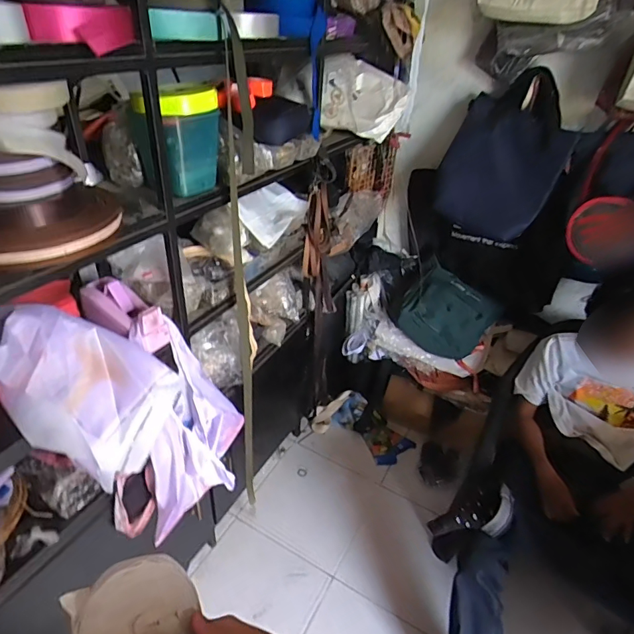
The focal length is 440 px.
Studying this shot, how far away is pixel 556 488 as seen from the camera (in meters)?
1.269

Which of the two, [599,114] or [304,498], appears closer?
[599,114]

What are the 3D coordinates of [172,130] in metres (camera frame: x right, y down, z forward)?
(-0.255, -0.330, 0.784)

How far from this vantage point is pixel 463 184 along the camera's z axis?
148.6cm

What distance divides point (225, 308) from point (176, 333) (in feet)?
0.527

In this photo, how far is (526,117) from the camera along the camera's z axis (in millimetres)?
1304

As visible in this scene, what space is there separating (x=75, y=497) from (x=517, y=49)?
1543 millimetres

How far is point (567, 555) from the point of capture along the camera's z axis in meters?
1.164

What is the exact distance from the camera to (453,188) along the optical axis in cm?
151.7

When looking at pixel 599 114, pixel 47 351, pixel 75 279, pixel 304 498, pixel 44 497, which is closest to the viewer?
pixel 47 351

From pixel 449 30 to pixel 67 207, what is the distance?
1195 mm

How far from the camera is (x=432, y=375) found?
66.73 inches

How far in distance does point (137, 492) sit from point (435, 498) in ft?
3.479

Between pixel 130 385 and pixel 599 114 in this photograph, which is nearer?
pixel 130 385

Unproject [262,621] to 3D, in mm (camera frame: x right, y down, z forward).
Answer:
(-169, 939, 1366)

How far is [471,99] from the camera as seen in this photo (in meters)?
1.370

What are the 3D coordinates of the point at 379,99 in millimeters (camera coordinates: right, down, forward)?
(177, -621, 1263)

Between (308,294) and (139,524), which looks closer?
(139,524)

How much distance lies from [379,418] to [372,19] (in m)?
1.426

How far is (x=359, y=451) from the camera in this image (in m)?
1.811

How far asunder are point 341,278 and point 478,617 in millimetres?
1109

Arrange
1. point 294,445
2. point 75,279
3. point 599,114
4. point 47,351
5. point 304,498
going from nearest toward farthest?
1. point 47,351
2. point 75,279
3. point 599,114
4. point 304,498
5. point 294,445

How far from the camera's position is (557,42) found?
1.168 metres
